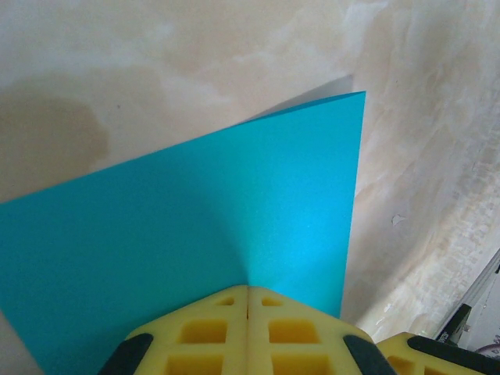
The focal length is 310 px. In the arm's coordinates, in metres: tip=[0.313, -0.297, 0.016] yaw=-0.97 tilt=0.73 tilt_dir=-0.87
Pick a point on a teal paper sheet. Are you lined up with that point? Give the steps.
Teal paper sheet: at (245, 203)
Going straight down, the gripper lands at: (244, 299)
Gap right in the picture: about -0.001 m
Gap up in the picture: about 0.034 m
Picture right, in the arm's axes = (cos(yaw), sin(yaw)) = (cos(-0.97), sin(-0.97)) = (0.565, -0.825)
Picture up, in the arm's axes = (-sin(yaw), cos(yaw)) = (0.825, 0.565)
Move = gap right * picture right + gap up * picture up = -0.001 * (0.565, -0.825) + 0.034 * (0.825, 0.565) = (0.027, 0.020) m
Goal = tip + move = (0.313, -0.297) + (0.027, 0.020) = (0.340, -0.277) m
Distance to move = sqrt(0.027^2 + 0.020^2) = 0.034 m
Lined up (within 0.02 m)? 0.034 >= 0.02, so no
